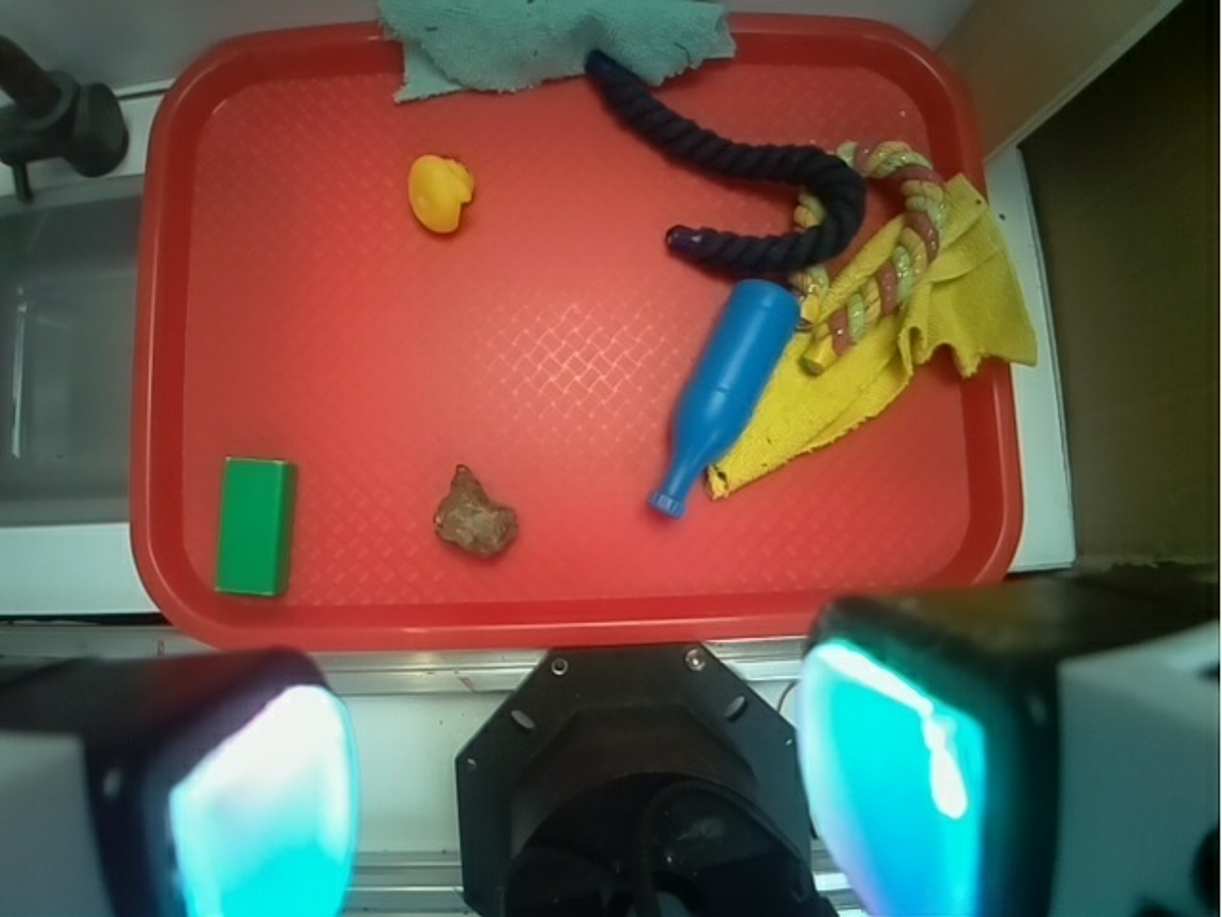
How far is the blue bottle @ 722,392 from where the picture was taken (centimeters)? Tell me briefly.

Measured from the camera, the blue bottle @ 722,392 is 27.8 cm away.

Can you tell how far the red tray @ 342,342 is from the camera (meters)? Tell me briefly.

The distance from the camera to the red tray @ 342,342 is 0.297 m.

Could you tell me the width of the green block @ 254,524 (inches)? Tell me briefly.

Width-wise, the green block @ 254,524 comes in at 1.2 in.

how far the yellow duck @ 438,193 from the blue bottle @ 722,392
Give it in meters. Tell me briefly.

The distance from the yellow duck @ 438,193 to the blue bottle @ 722,392 is 0.156 m.

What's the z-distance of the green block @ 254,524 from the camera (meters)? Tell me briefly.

The camera sees the green block @ 254,524 at a depth of 0.277 m.

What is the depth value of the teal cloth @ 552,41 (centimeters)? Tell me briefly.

The teal cloth @ 552,41 appears at a camera distance of 28.4 cm.

